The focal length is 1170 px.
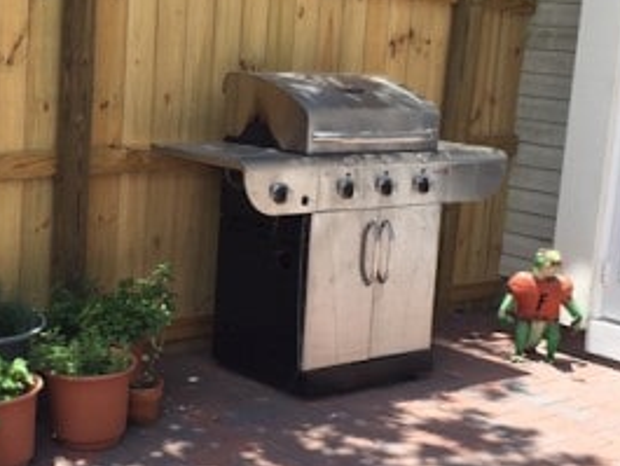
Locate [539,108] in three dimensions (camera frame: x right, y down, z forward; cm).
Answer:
(135, -74, 710)

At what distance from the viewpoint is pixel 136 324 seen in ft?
15.7

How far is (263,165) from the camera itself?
15.7 feet

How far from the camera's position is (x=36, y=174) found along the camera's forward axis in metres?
4.97

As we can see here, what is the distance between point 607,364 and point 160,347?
2411mm

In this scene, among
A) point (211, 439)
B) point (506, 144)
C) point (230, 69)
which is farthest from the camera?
point (506, 144)

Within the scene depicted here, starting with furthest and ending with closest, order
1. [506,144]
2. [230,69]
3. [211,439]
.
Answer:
[506,144] > [230,69] > [211,439]

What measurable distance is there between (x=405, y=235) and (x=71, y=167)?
156 cm

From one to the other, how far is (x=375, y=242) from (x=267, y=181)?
741 millimetres

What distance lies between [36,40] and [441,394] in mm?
2452

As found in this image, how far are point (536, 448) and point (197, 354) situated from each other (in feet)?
5.76

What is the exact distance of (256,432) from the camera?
4847 millimetres

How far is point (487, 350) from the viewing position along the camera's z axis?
638cm

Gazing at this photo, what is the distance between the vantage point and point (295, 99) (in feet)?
16.5

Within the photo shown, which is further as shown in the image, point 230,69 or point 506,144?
point 506,144

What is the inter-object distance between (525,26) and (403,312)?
7.71 feet

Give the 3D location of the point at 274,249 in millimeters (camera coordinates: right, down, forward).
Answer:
(-160, 73, 5260)

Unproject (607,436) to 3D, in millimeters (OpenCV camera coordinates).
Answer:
(1255, 865, 5135)

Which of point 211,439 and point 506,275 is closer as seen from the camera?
point 211,439

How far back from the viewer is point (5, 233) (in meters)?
4.96

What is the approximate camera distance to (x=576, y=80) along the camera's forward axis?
6325 millimetres

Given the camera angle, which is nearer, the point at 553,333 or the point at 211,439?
the point at 211,439

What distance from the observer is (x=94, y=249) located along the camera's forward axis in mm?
5339
